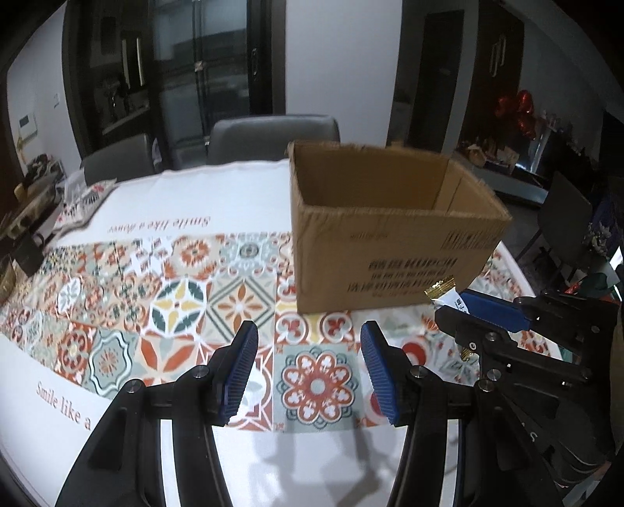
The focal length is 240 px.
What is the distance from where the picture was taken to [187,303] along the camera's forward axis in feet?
0.948

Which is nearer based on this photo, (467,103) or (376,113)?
(376,113)

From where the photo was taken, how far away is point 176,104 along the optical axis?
1067 millimetres

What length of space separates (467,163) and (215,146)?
7.271 ft

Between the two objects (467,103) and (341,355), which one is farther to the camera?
(467,103)

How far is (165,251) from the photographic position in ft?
1.164

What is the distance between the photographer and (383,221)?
0.590 ft

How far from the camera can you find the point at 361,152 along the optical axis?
0.906 ft

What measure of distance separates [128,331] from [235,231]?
0.237 meters

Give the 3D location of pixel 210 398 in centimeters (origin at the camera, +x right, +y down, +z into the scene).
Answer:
(-3.5, 4.7, 7.0)

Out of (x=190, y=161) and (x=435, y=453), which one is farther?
(x=190, y=161)

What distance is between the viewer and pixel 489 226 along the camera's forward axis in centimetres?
18.9

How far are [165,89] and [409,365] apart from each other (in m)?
1.695

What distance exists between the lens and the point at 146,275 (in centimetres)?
31.9

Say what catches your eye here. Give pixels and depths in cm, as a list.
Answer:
- tablecloth (176, 296): 29.5 cm

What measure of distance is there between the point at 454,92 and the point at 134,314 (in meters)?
2.986

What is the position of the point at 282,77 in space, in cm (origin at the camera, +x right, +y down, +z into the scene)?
(-13.8, -97.8, 95.9)

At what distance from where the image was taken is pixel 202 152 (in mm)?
1355
